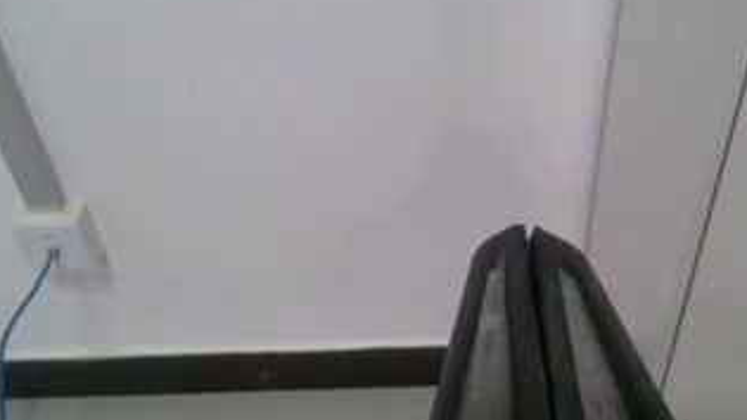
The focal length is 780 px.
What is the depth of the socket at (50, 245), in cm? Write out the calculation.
Actual size ≈ 6.4 cm
Endpoints: (25, 253), (96, 232)
Size in the image = √((96 - 25)² + (253 - 232)²) = 74 px
Depth = focal length · actual size / size in the image = 780 · 6.4 / 74 = 67.5 cm
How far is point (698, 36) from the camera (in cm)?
41.7
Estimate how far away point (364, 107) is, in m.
0.622
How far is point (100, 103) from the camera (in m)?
0.604
